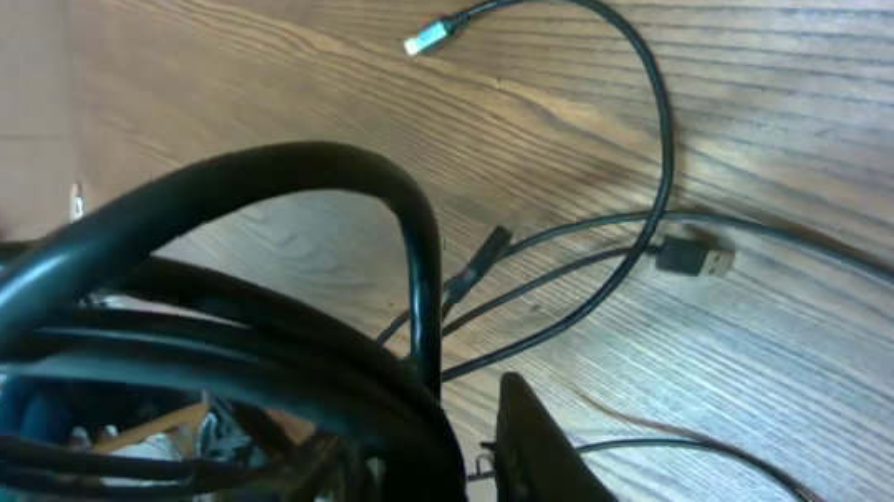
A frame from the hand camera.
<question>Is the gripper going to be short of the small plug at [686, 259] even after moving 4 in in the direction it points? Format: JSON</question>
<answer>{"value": true}</answer>
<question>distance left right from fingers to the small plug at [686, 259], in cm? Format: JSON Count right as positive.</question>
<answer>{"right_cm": 9.8}</answer>
